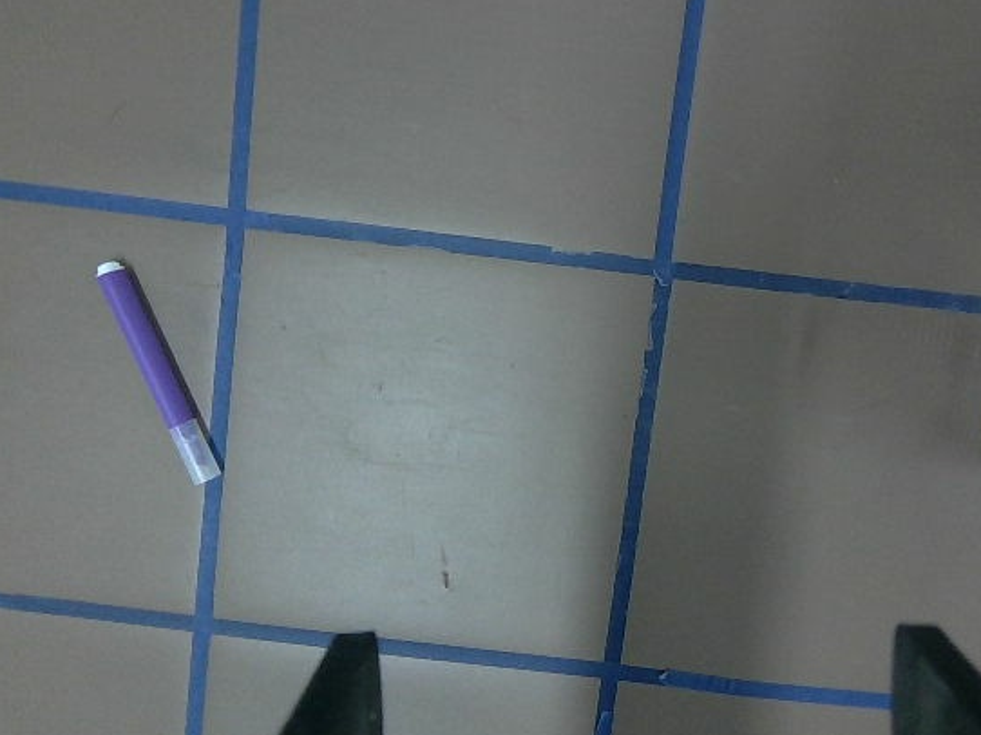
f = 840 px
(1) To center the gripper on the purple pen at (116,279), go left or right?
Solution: Left.
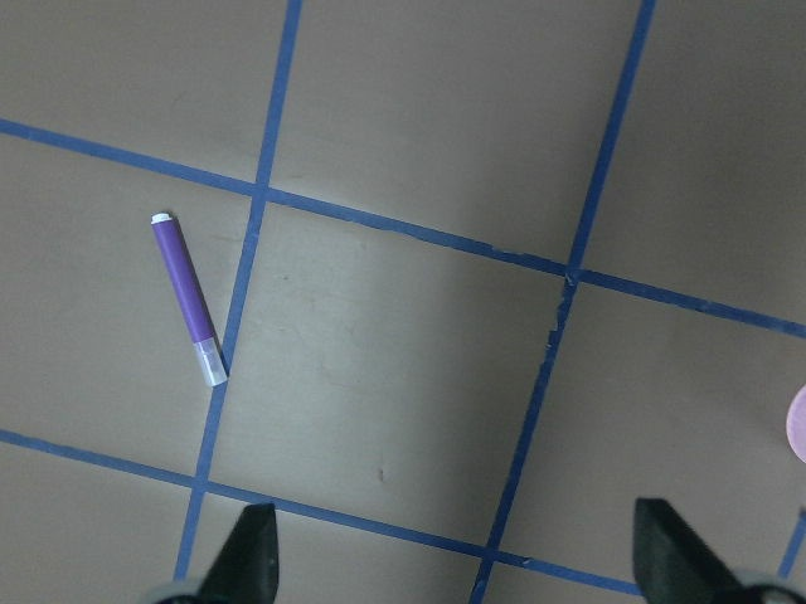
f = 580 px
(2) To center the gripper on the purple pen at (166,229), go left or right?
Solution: Left.
